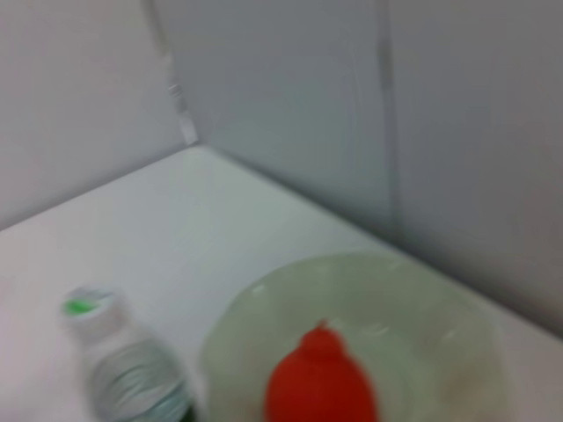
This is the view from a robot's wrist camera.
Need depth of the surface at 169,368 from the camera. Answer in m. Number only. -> 0.326
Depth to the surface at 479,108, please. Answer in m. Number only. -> 0.414
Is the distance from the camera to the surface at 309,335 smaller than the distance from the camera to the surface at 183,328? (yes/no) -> yes
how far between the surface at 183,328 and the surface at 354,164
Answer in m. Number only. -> 0.247
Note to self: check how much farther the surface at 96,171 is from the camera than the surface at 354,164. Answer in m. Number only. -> 0.203
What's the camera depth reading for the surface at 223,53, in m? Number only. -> 0.670
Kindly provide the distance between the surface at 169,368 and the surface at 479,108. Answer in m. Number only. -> 0.295
